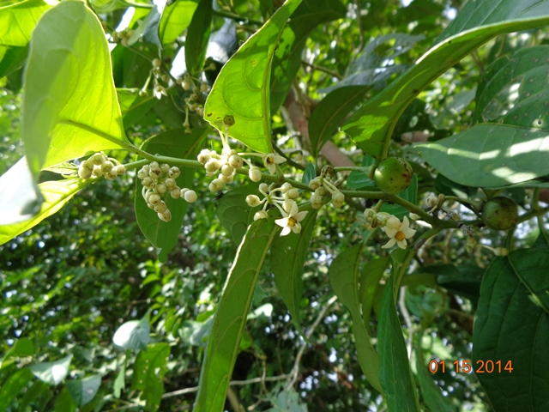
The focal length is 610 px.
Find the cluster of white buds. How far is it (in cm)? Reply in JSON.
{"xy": [233, 161], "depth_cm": 17.8}
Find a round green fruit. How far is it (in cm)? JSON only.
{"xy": [393, 175], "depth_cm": 18.0}
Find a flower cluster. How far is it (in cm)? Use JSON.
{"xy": [281, 204], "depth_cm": 20.0}
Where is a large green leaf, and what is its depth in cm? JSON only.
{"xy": [395, 356], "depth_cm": 19.3}
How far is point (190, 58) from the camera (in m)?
0.28
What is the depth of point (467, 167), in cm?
19.7
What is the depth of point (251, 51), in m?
0.17
